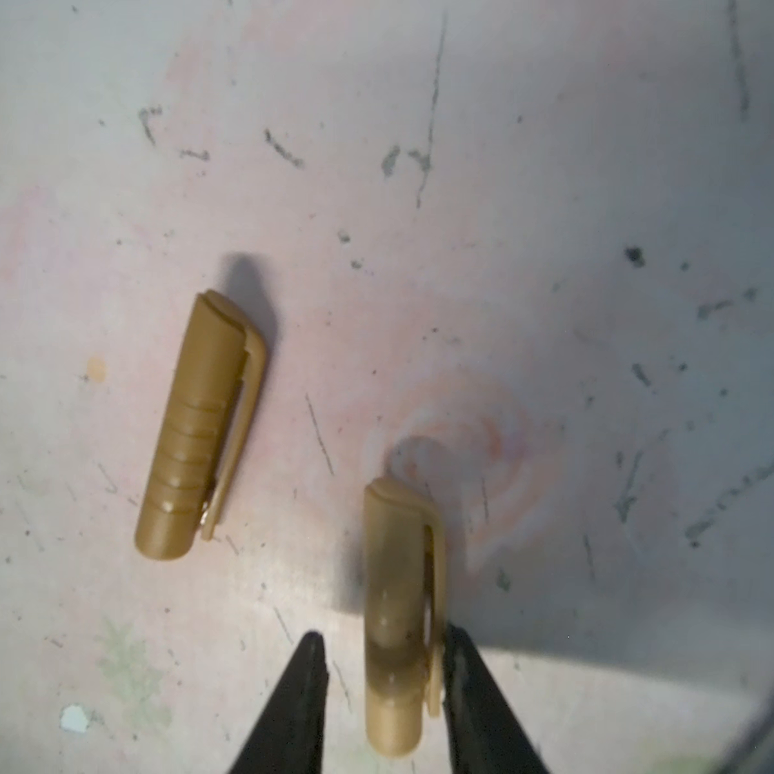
- Alignment to the tan cap at (396, 591), two components please: lateral and vertical.
- right 5 mm, up 13 mm
- So how far away from us is the tan cap at (396, 591) in this picture?
[1] 92 mm [2] 60 mm
- [1]
